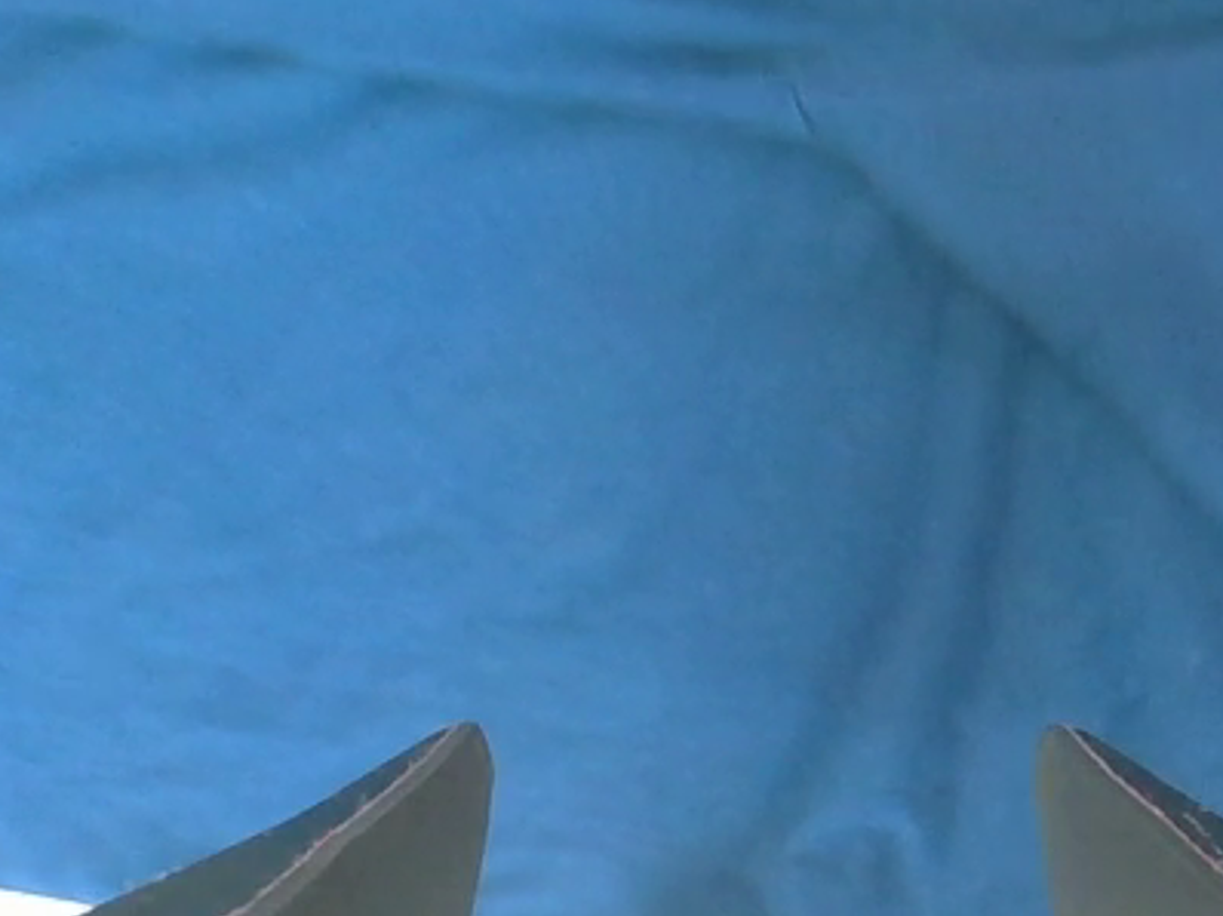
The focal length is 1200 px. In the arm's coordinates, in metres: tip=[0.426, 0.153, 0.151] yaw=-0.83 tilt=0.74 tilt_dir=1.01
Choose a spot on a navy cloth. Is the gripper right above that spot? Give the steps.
Navy cloth: at (782, 339)
Where the gripper would land: (902, 586)
Offset right in the image ~ -0.029 m
Offset up in the image ~ 0.057 m
Image right, in the arm's axes = (cos(yaw), sin(yaw)) = (cos(-0.83), sin(-0.83)) = (0.675, -0.738)
Image up, in the arm's axes = (-sin(yaw), cos(yaw)) = (0.738, 0.675)
Move = offset right * image right + offset up * image up = -0.029 * (0.675, -0.738) + 0.057 * (0.738, 0.675) = (0.022, 0.060) m
Target = tip + move = (0.426, 0.153) + (0.022, 0.060) = (0.448, 0.213) m
Distance to move = sqrt(0.022**2 + 0.060**2) = 0.064 m
Lined up (within 0.02 m)? 0.064 >= 0.02, so no
